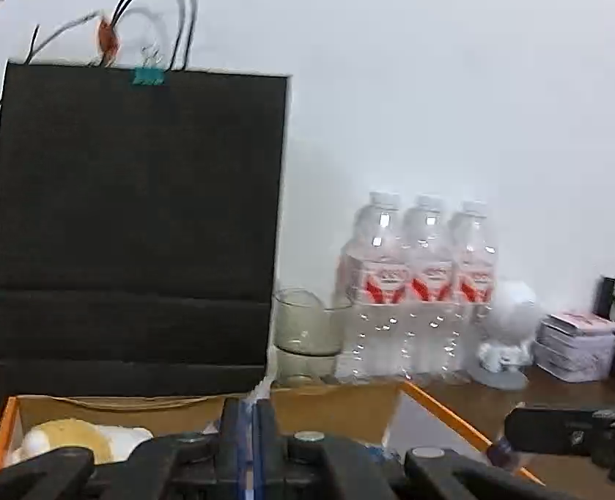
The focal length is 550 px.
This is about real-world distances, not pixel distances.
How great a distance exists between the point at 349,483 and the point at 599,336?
29.75 inches

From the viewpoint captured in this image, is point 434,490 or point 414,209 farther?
point 414,209

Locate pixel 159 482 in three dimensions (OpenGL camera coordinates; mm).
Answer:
(-23, -37, -81)

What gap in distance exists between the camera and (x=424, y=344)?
65.0cm

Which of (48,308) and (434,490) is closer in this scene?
(434,490)

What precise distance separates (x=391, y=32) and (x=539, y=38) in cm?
23.5

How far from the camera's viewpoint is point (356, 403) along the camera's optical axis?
1.509ft

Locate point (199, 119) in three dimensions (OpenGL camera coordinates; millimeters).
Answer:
(-91, 113, -458)

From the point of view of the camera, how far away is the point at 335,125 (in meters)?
0.609

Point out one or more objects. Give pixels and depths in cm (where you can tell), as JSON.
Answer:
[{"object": "black paper bag", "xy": [139, 234], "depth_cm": 45.6}, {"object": "thin clear plastic scrap", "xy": [262, 391]}]

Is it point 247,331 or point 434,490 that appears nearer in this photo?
point 434,490

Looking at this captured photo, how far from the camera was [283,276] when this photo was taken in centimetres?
62.6

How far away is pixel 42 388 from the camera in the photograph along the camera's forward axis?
44.2 cm

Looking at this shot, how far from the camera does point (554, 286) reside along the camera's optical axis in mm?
761

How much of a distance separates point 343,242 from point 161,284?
245 millimetres

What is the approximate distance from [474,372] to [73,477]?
2.215ft

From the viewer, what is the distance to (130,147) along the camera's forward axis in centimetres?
44.6

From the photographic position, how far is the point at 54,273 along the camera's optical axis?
436mm
